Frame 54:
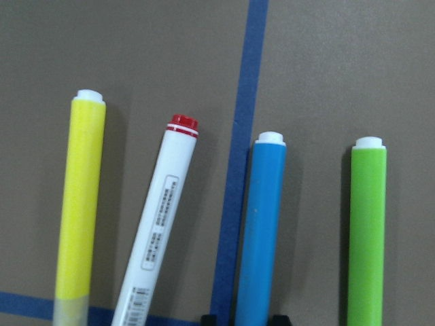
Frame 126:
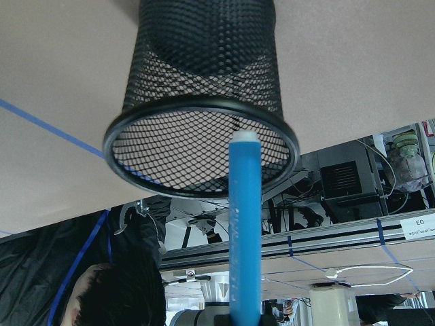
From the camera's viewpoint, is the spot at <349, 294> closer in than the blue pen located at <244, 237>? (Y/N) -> N
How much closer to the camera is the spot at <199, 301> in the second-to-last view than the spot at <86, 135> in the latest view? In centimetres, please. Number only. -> 15.1
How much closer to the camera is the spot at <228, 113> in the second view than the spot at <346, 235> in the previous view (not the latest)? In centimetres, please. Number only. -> 4.0
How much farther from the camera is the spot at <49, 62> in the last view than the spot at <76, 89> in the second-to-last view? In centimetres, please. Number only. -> 6.1
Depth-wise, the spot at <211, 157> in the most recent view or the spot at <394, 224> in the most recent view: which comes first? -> spot at <211, 157> in the most recent view
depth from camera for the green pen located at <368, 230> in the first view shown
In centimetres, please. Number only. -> 14.6
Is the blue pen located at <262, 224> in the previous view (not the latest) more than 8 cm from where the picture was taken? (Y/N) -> Y
